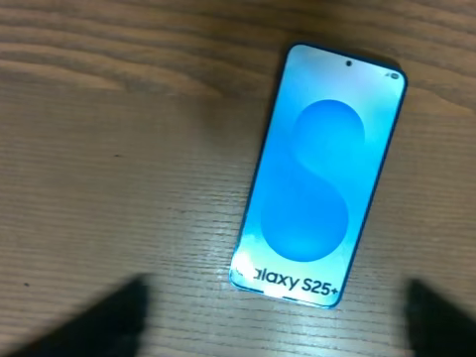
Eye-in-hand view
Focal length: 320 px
How long is the phone @ (341,89) at its longest point?
[A] 15.5 centimetres
[B] 8.4 centimetres
Answer: A
the phone @ (341,89) how wide
[A] 3.8 centimetres
[B] 13.8 centimetres
[C] 2.0 centimetres
[D] 7.2 centimetres
Answer: D
depth from camera for the phone @ (341,89)
[A] 10.6 centimetres
[B] 59.0 centimetres
[C] 33.3 centimetres
[D] 18.8 centimetres
Answer: D
